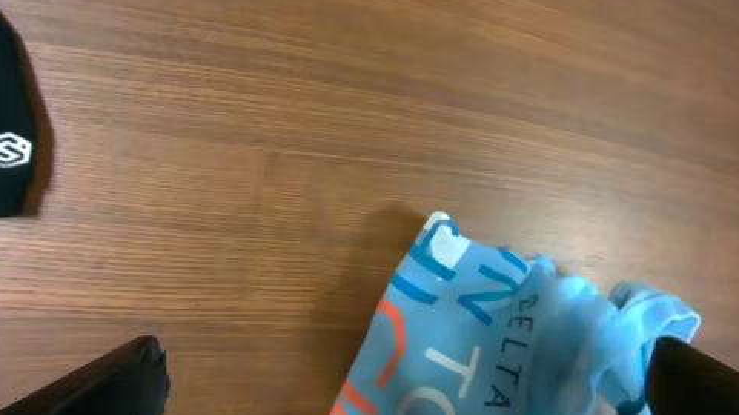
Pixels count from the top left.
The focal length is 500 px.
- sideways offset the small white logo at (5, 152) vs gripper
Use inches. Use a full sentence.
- The side offset from the fingertips to the small white logo at (5, 152) works out to 7.6 inches left.
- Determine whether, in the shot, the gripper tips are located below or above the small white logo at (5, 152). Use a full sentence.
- The gripper tips appear below the small white logo at (5, 152) in the shot.
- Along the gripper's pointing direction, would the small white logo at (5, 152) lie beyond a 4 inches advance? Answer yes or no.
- Yes.
